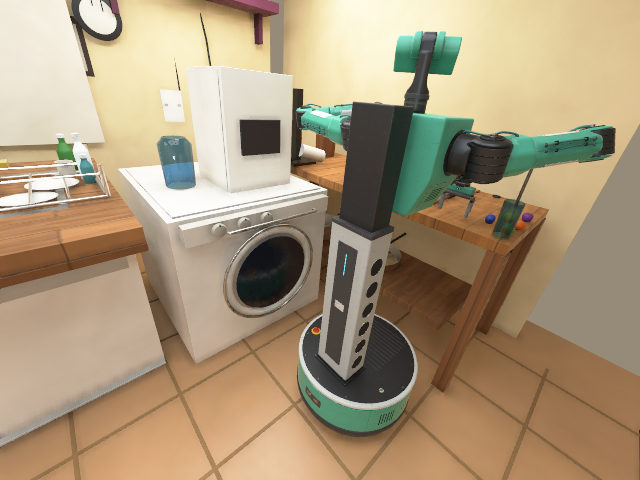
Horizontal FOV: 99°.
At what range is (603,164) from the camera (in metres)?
1.324

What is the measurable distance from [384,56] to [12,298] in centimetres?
239.1

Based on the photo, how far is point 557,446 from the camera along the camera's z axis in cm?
125.6

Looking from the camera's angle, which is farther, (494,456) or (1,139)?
(1,139)

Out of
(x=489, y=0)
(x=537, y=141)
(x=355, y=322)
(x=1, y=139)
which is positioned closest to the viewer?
(x=537, y=141)

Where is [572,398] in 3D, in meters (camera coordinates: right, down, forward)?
(1.374, 0.862, 1.477)

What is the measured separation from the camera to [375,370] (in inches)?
48.42

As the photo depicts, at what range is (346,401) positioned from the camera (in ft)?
3.590

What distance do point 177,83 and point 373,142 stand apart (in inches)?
88.04

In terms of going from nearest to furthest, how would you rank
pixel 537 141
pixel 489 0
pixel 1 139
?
pixel 537 141, pixel 489 0, pixel 1 139

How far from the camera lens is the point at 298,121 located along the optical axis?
1.354m

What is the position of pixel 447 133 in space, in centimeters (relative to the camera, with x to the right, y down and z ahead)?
(35.1, -29.3, 74.7)

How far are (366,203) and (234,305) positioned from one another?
36.23 inches

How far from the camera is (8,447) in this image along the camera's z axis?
1099mm

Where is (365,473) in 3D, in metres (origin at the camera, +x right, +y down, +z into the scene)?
(0.186, 0.953, 1.108)

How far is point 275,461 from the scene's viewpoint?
1.124 meters

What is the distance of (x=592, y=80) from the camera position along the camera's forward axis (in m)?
1.278

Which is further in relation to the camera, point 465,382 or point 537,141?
point 465,382

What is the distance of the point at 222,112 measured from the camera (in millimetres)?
1260

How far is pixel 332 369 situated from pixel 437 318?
673mm

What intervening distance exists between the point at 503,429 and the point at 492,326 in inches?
30.15

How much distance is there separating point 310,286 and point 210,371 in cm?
79.3

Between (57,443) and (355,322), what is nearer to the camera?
(355,322)
